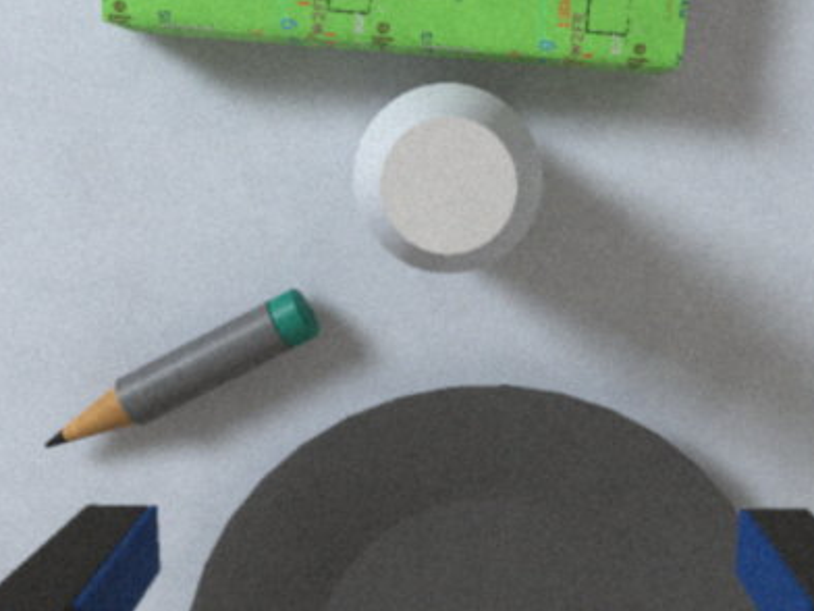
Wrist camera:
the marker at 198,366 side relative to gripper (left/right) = Left.
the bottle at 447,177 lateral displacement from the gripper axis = Left 0.1 centimetres.
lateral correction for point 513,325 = Right.
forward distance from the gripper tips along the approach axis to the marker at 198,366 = 16.7 centimetres.
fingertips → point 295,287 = 19.6 centimetres.
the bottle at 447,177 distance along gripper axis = 7.1 centimetres.
